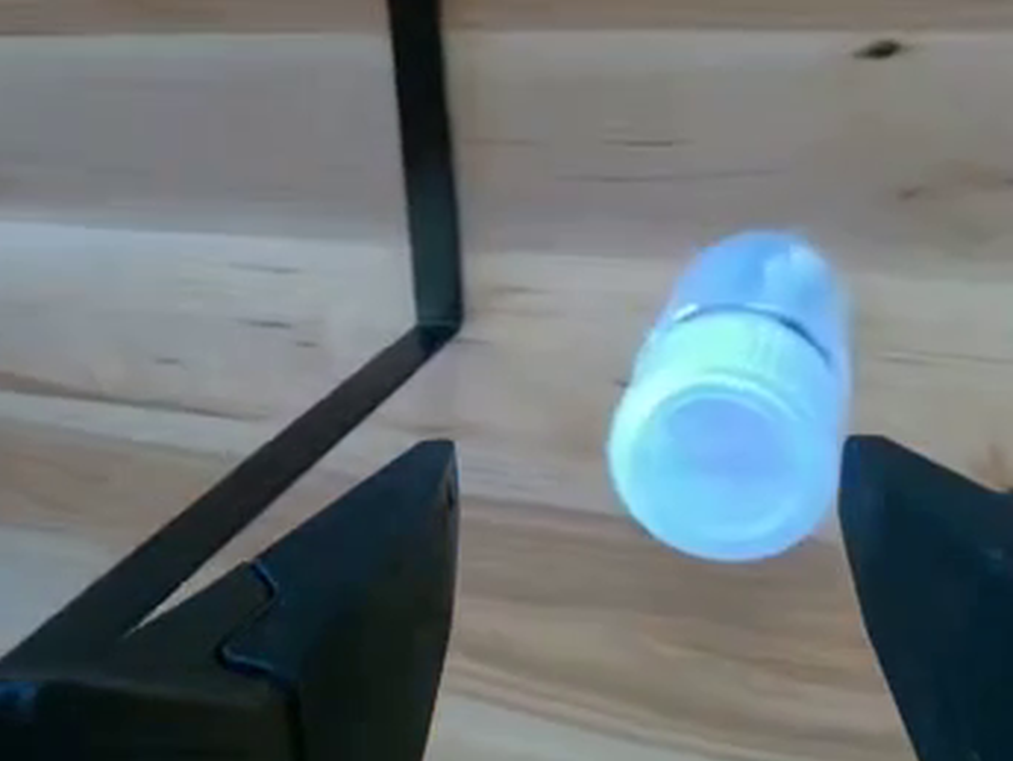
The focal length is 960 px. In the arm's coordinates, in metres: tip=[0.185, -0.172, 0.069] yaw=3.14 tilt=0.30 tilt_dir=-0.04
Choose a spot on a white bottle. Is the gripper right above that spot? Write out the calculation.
White bottle: pixel (726, 430)
Where the gripper would land: (698, 406)
Error right in the image ≈ 0.004 m
Error up in the image ≈ -0.003 m
Image right, in the arm's axes = (cos(yaw), sin(yaw)) = (cos(3.14), sin(3.14)) = (-1.000, 0.002)
Image up, in the arm's axes = (-sin(yaw), cos(yaw)) = (-0.002, -1.000)
Move = error right × image right + error up × image up = 0.004 × (-1.000, 0.002) + (-0.003) × (-0.002, -1.000) = (-0.004, 0.003) m
Goal = tip + move = (0.185, -0.172) + (-0.004, 0.003) = (0.181, -0.169) m
Length of the move = √((-0.004)² + 0.003²) = 0.005 m
Lined up (within 0.02 m)? 0.005 < 0.02, so yes
